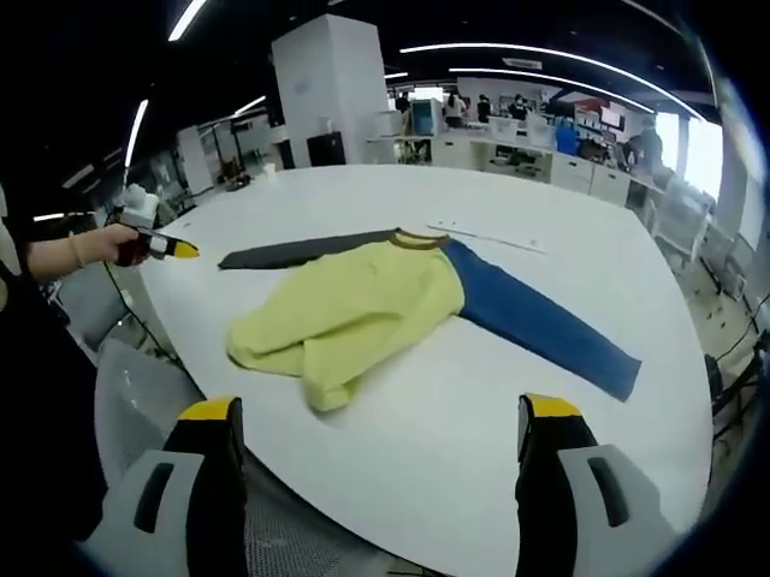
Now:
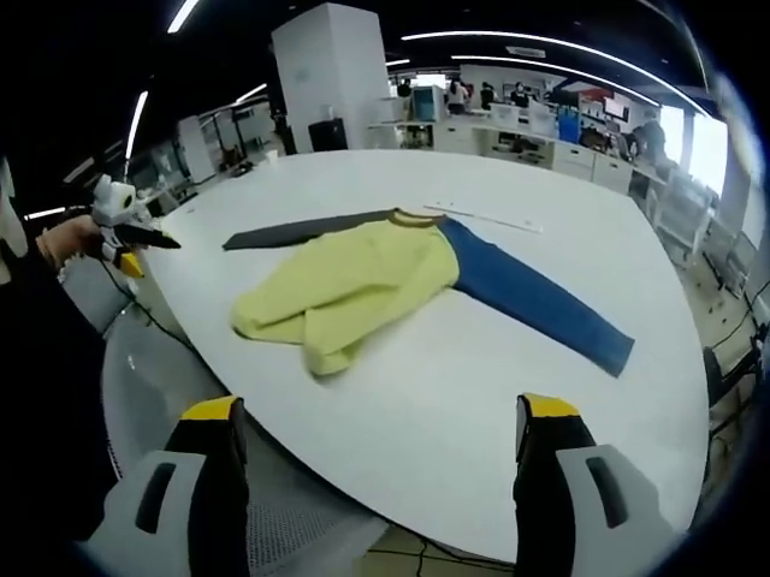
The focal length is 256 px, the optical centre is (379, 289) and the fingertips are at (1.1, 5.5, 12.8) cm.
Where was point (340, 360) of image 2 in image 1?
[340, 396]
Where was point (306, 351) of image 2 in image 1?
[305, 385]
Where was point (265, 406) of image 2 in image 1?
[263, 441]
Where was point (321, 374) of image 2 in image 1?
[322, 410]
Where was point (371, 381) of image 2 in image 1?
[373, 416]
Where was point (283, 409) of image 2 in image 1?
[282, 444]
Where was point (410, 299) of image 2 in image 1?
[414, 330]
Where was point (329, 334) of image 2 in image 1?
[329, 368]
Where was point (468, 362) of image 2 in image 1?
[474, 395]
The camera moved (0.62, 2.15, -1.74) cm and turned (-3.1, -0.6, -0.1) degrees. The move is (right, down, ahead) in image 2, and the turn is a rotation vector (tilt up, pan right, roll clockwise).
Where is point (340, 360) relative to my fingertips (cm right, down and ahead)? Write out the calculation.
Match in image 1: (340, 396)
Lens distortion: too large to triangulate
Depth by eye: about 29.4 cm
Right of the camera: about -4.7 cm
Down from the camera: about 8.5 cm
Offset = (right, down, depth) - fingertips = (-4.7, 8.5, 29.4) - (1.1, 5.5, 12.8) = (-5.8, 3.0, 16.6) cm
Would the fingertips close on that exact spot? no
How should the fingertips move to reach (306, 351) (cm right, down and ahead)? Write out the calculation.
Match in image 1: (305, 385)
Lens distortion: too large to triangulate
Depth by eye: about 32.2 cm
Right of the camera: about -9.7 cm
Down from the camera: about 8.2 cm
Offset = (right, down, depth) - fingertips = (-9.7, 8.2, 32.2) - (1.1, 5.5, 12.8) = (-10.8, 2.7, 19.4) cm
Would the fingertips close on that exact spot? no
